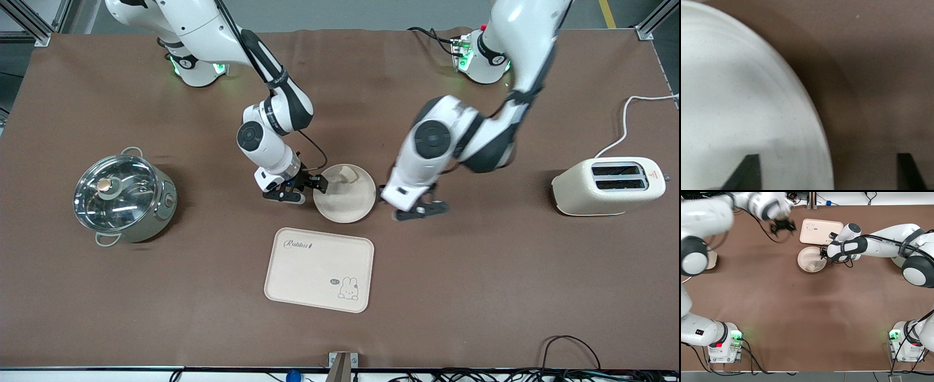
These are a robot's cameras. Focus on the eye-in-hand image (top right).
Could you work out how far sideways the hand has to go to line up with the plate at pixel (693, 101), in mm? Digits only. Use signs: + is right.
-92

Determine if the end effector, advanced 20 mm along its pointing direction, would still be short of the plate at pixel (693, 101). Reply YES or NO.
YES

